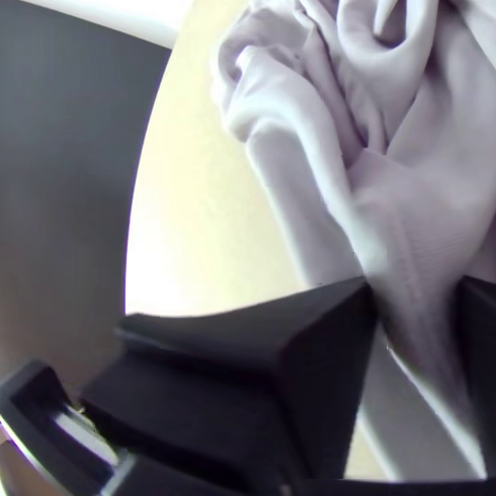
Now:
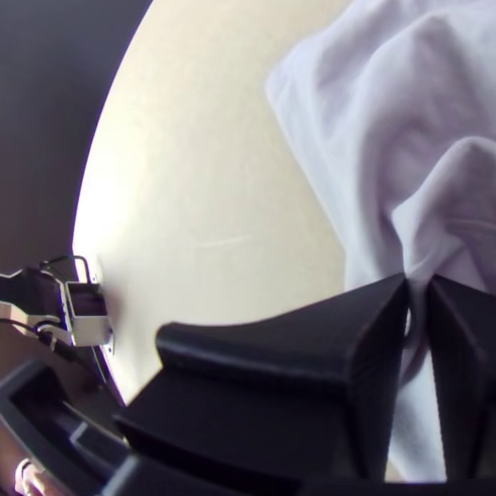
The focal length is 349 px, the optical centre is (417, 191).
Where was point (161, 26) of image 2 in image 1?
[154, 179]
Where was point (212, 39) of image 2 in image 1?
[194, 215]
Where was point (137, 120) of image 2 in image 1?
[158, 274]
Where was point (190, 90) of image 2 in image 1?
[191, 264]
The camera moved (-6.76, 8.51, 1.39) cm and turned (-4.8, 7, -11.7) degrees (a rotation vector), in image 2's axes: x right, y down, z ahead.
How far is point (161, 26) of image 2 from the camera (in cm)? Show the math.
In image 1: (154, 179)
Lens distortion: too large to triangulate
Depth by eye ≈ 31.5 cm
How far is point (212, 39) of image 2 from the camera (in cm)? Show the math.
In image 1: (194, 215)
Lens distortion: too large to triangulate
Depth by eye ≈ 24.3 cm
